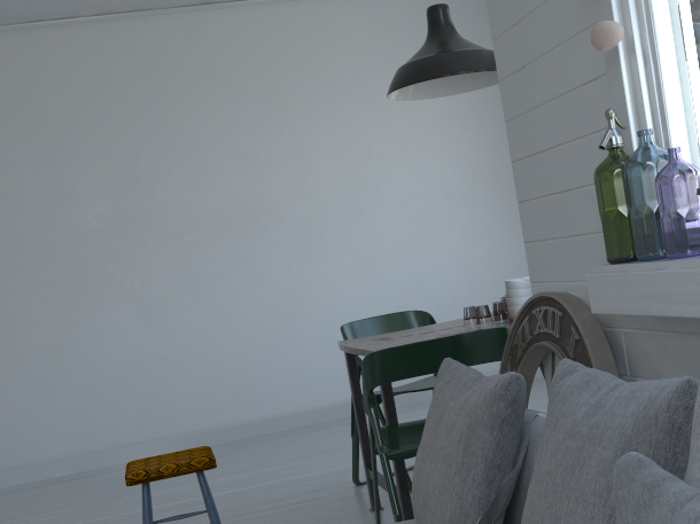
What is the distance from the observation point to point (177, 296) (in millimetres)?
8647

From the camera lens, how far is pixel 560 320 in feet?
10.8

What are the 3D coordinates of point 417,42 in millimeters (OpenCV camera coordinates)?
(599, -1933, 9122)

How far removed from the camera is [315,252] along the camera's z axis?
29.2 feet

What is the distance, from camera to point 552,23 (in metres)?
3.20

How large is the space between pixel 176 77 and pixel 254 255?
1.61m

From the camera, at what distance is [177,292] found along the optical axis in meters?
8.65

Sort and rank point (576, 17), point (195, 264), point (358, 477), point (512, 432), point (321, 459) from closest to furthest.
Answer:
point (512, 432)
point (576, 17)
point (358, 477)
point (321, 459)
point (195, 264)

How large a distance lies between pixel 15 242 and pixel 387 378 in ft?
17.3

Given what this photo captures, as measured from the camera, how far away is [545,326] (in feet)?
11.3

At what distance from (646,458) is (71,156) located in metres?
7.42

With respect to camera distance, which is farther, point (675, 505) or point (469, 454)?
point (469, 454)

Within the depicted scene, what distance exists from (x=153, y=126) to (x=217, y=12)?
1119mm

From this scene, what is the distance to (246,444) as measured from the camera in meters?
8.38

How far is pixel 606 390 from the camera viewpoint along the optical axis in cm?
222

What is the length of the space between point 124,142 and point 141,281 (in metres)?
1.16

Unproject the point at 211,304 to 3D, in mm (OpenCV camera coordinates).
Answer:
(-1171, 365, 8703)

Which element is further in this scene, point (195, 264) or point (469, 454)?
point (195, 264)

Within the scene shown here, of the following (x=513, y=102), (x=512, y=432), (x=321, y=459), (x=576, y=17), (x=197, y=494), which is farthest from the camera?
(x=321, y=459)

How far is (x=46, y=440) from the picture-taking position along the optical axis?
8407 mm

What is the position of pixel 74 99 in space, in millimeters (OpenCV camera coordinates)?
(-2251, -1324, 8540)

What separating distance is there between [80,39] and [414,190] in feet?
10.0

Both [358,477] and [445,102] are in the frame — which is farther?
[445,102]
